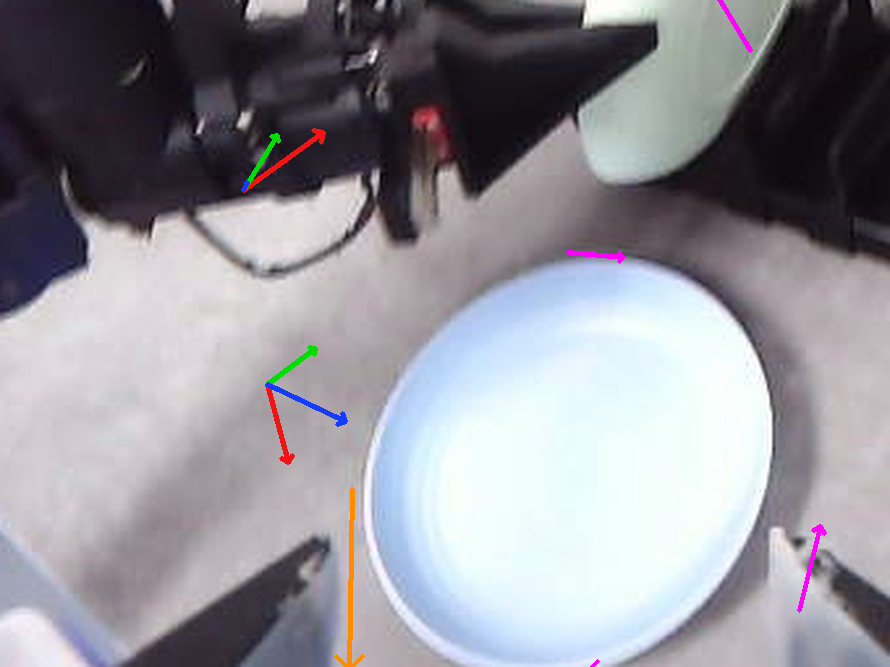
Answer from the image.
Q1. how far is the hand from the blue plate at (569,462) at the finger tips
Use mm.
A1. 431

